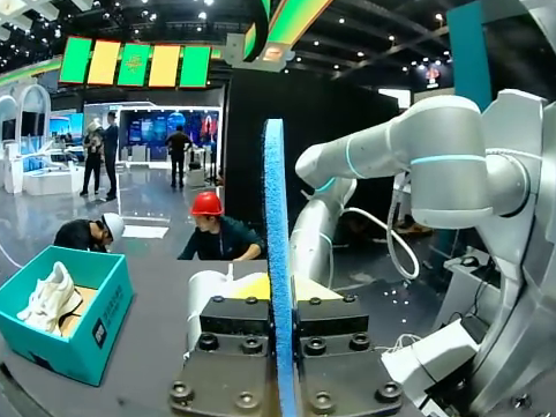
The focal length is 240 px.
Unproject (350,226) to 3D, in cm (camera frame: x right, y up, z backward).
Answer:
(88.1, -23.7, -291.9)

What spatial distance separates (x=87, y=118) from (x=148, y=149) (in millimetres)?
2054

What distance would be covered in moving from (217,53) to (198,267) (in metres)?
7.02

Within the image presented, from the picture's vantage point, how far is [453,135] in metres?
0.24

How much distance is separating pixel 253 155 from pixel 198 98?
196.09 inches

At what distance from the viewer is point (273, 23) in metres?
4.74

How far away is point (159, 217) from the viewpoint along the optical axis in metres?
3.66

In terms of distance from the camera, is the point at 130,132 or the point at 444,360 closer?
the point at 444,360

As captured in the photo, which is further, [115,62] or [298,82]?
[115,62]

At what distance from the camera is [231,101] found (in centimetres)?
197.6

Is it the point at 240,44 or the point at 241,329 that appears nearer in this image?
the point at 241,329

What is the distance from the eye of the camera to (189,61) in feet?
18.25

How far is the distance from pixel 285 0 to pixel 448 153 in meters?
5.60

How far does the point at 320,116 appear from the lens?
87.30 inches

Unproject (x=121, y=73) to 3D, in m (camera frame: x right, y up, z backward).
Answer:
(-4.438, 3.562, -4.982)

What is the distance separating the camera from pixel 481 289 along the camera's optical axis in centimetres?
75.7

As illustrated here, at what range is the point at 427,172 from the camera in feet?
0.89
